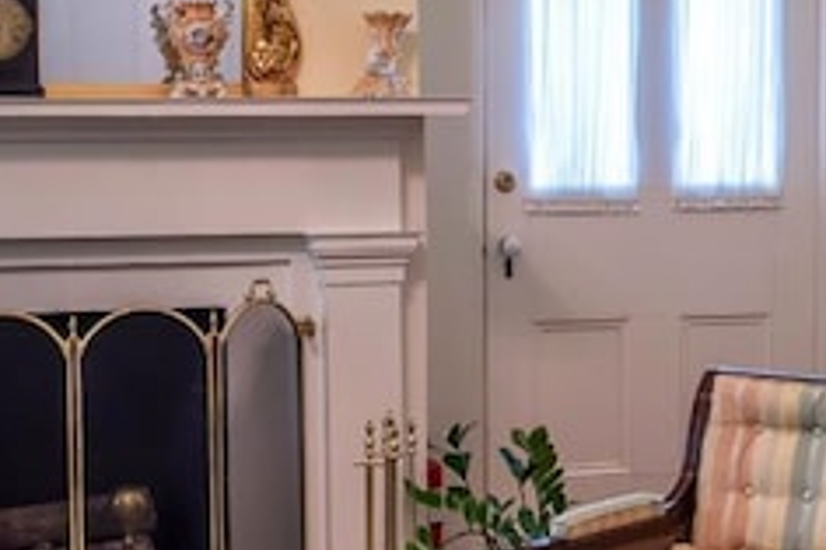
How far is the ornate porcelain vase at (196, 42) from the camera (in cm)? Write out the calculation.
Opposite edges: (191, 0), (191, 97)
Real size ≈ 22.9 cm
Size in the image = 97 - 0 = 97 px
Focal length ≈ 1770 px
Distance from the camera = focal length × real size / size in the image = 1770 × 22.9 / 97 = 417.9 cm
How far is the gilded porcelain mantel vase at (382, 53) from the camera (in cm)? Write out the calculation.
Opposite edges: (387, 9), (383, 98)
Real size ≈ 21.5 cm
Size in the image = √((387 - 383)² + (98 - 9)²) = 89 px
Distance from the camera = focal length × real size / size in the image = 1770 × 21.5 / 89 = 427.6 cm
